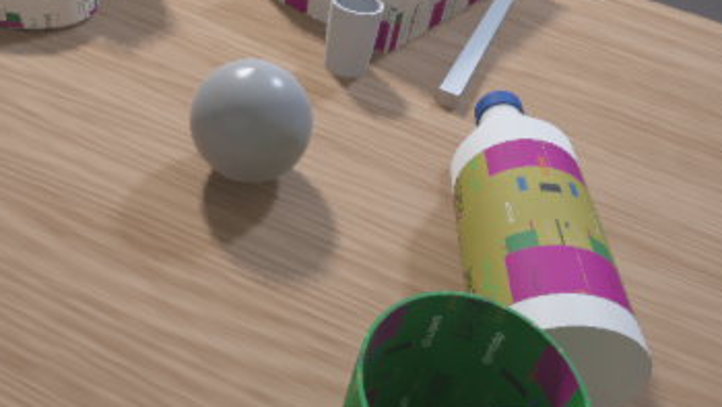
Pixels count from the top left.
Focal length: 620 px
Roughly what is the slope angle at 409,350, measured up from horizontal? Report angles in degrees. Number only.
89
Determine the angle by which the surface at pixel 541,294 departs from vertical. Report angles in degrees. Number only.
60
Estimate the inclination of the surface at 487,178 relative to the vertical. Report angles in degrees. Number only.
39
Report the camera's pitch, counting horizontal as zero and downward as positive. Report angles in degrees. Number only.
41
